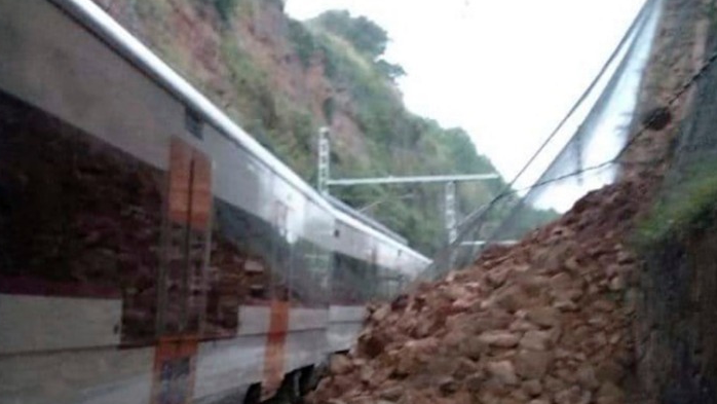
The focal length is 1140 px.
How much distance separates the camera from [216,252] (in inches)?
340

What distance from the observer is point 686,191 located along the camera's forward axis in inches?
439

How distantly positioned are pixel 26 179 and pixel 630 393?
10.0 meters

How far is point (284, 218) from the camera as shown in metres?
12.0

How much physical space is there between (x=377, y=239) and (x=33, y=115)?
16729 millimetres

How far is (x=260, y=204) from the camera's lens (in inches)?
419

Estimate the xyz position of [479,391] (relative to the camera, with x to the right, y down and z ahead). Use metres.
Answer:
(1.52, 2.39, 14.60)

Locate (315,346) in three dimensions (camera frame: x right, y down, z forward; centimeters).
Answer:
(-55, 188, 1477)

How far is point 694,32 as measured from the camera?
1621 centimetres

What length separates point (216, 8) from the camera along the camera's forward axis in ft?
128

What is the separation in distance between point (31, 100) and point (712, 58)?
8675mm

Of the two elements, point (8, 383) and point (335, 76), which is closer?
point (8, 383)

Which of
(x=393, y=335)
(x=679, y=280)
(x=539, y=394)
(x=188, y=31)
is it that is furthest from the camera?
(x=188, y=31)

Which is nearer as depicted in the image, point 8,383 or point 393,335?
point 8,383

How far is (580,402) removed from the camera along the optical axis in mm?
13536

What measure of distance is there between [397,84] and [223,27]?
30.9 metres

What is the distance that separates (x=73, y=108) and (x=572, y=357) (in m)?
10.2

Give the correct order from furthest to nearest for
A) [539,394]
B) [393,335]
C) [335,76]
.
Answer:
[335,76] → [393,335] → [539,394]

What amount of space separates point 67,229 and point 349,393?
11172mm

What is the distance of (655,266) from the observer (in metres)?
12.3

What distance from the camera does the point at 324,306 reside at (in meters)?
15.2

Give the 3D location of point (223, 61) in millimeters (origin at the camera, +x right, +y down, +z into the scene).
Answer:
(-4467, -4645, 37713)

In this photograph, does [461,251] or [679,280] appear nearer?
[679,280]
